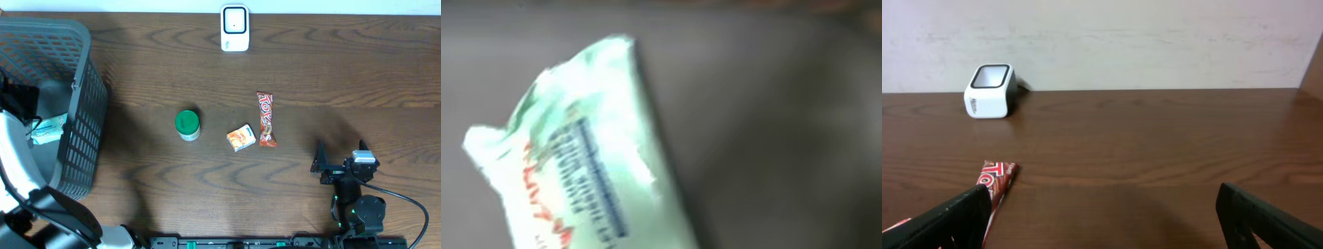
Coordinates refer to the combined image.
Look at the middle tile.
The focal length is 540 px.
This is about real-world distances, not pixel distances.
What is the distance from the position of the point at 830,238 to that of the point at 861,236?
1.8cm

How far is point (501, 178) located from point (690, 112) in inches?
3.44

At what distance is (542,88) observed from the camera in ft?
0.735

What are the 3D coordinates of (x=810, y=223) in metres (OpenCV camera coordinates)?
(0.073, 0.048, 0.258)

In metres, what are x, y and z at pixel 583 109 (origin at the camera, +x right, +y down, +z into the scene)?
(-0.033, -0.006, 0.224)

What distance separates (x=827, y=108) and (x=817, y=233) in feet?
0.201

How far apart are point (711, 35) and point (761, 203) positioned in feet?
0.266

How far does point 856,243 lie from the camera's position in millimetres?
264

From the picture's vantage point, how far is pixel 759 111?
0.832 feet

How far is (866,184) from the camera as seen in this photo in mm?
268

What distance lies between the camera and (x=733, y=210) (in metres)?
0.247

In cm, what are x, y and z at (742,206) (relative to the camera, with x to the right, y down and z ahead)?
(3.8, 3.9, 24.9)

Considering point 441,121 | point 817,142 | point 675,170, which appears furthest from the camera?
point 817,142

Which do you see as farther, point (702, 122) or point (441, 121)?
point (702, 122)

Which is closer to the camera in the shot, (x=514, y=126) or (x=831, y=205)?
(x=514, y=126)

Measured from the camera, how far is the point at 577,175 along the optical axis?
218 millimetres

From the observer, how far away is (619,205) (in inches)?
8.70

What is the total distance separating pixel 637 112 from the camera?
0.756 feet

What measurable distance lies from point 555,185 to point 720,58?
0.309ft

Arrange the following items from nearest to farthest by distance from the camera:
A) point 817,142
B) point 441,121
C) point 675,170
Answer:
point 441,121 < point 675,170 < point 817,142

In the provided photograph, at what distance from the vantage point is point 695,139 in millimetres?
244

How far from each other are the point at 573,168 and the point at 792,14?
0.124m

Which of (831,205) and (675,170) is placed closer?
(675,170)
